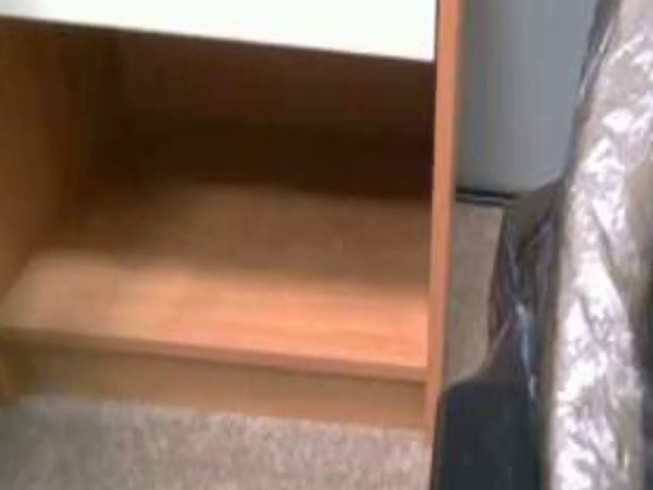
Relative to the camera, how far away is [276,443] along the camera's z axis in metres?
0.68

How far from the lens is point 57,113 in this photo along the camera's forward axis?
30.33 inches

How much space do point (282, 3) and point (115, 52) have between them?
39.6 centimetres

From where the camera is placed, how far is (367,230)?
0.78 m

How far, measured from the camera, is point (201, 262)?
748mm

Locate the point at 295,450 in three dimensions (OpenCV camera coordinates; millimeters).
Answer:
(-27, 135, 674)

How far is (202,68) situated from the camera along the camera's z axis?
2.912 ft

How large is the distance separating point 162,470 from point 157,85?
36.4 centimetres

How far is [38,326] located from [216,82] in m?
0.30

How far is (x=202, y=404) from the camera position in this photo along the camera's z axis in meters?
0.71

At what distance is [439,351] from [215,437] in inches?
8.26

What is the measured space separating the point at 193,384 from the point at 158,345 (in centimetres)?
4.2

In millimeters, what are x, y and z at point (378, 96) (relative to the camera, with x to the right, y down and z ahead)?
(59, -124, 869)

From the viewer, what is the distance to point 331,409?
68.7 cm

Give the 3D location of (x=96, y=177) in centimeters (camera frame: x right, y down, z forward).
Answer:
(-22.7, -4.8, 83.2)

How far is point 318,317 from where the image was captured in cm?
69.6

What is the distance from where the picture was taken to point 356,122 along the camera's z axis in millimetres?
890
